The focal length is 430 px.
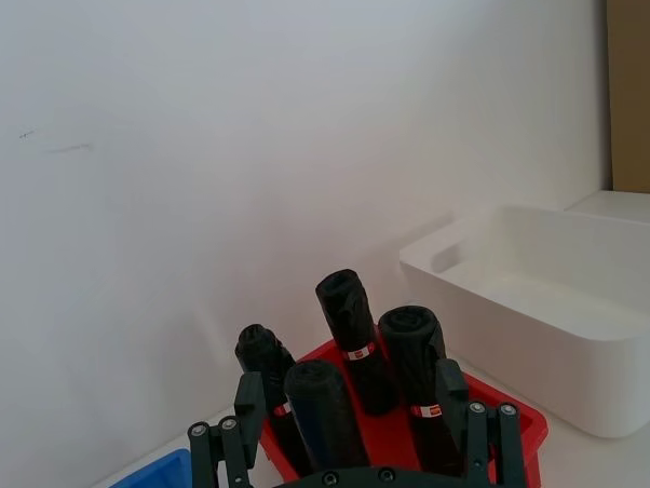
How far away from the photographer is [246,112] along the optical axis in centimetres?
48.7

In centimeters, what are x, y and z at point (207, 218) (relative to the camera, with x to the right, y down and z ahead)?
(-13.4, -2.9, 49.0)

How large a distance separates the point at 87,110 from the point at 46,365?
262mm

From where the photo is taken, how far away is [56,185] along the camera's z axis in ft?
1.363

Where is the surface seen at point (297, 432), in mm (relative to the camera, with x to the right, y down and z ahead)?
(-25, 169, 382)

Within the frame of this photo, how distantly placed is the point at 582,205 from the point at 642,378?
0.537 metres

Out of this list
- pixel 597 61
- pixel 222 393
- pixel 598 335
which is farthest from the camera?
pixel 597 61

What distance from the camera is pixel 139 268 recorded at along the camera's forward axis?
0.465 meters

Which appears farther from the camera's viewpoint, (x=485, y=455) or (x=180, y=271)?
(x=180, y=271)

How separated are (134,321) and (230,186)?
18.4 centimetres

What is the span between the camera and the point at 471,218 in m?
0.588

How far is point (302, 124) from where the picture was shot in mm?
520

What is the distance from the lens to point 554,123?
2.360 feet

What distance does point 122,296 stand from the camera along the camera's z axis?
0.462 m

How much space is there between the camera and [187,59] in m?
0.448

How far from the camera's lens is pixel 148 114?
442 mm

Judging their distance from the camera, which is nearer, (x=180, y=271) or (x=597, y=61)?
(x=180, y=271)

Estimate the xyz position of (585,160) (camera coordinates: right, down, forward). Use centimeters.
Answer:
(48.6, -15.6, 77.8)

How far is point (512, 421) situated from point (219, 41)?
0.457m

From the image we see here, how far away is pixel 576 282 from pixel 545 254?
50 mm

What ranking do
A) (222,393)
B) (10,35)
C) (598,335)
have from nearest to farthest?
1. (10,35)
2. (598,335)
3. (222,393)

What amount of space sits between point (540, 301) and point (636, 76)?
1.464ft

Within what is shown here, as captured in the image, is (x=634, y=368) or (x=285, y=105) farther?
(x=285, y=105)
